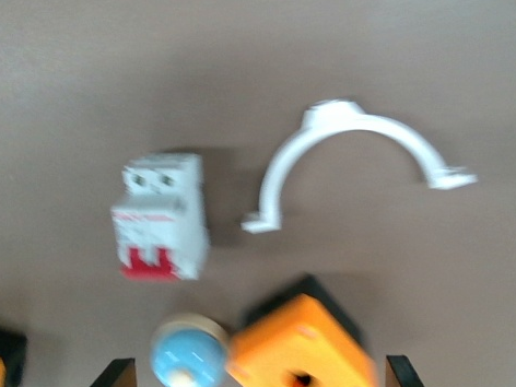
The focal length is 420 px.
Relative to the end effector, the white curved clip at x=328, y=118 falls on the right.
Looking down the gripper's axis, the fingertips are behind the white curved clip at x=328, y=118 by 11.3 cm.
